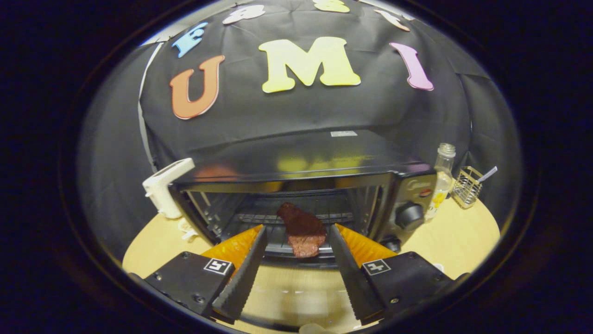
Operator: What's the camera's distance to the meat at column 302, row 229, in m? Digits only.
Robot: 0.227
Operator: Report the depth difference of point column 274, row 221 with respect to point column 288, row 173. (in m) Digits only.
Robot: 0.121
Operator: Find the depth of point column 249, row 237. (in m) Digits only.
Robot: 0.127
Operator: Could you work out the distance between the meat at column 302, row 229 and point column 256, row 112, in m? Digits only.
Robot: 0.451
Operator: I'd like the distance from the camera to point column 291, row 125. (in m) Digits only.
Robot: 0.487
